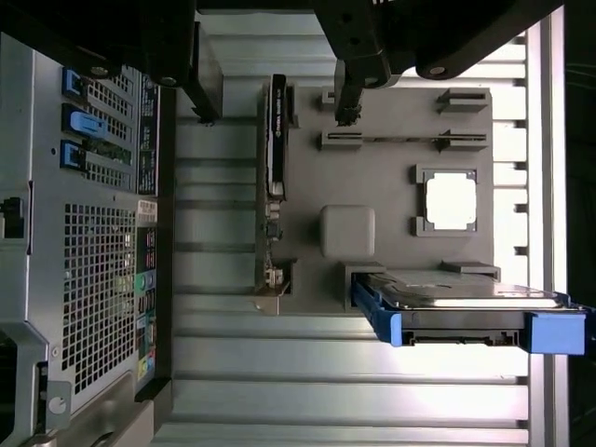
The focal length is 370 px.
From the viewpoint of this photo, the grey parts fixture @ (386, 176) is 337 mm away.
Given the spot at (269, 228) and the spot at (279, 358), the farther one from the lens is the spot at (279, 358).
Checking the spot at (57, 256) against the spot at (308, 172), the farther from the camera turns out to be the spot at (308, 172).
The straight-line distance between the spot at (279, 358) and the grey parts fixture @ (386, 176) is 194 mm.
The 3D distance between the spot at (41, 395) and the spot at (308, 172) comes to 247 mm.
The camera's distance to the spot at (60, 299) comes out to 197 mm.
